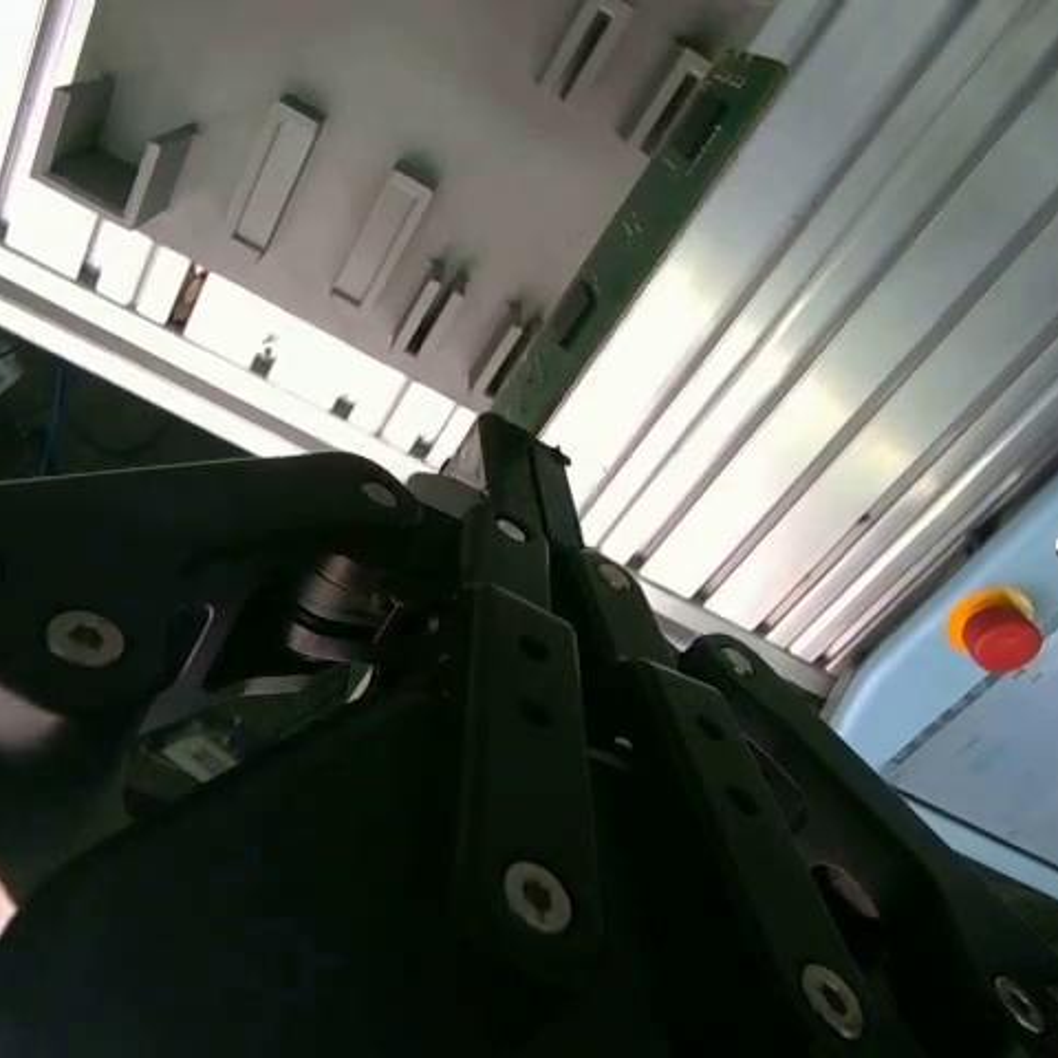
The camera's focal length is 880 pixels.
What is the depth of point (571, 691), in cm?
9.3
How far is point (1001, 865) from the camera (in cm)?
48.2
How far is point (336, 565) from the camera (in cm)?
11.0
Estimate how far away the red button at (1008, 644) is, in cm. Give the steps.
True span: about 2.9 cm
Edges: (976, 612), (1026, 662)
Span in pixels = sqrt((1026 - 976)^2 + (662 - 612)^2) = 71 px
Depth = focal length * true span / span in pixels = 880 * 2.9 / 71 = 35.9 cm
